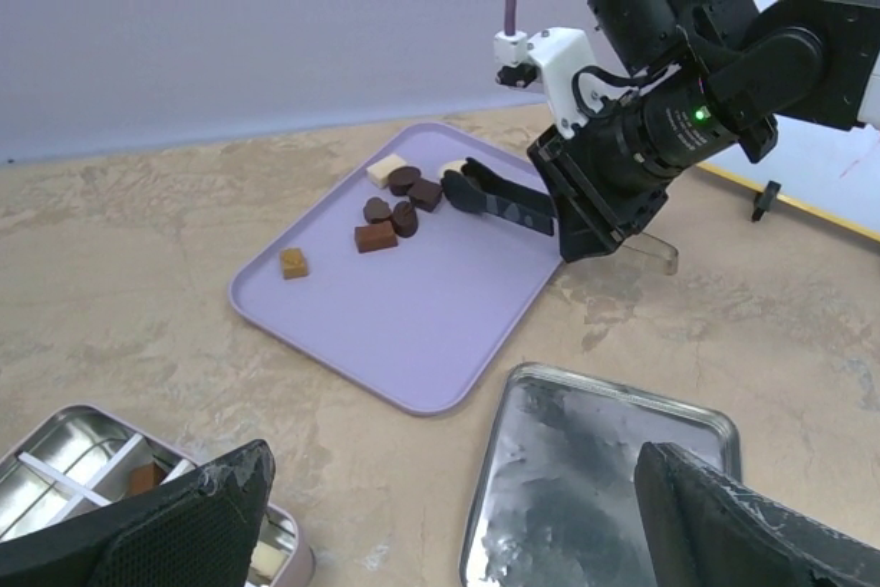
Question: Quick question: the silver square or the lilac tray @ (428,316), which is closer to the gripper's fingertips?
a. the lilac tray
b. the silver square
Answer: b

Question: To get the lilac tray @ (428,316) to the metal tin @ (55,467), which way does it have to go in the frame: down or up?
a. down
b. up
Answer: a

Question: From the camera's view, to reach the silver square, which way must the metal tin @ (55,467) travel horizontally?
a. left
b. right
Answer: b

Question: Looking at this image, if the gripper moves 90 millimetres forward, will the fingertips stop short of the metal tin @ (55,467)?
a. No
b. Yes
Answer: b

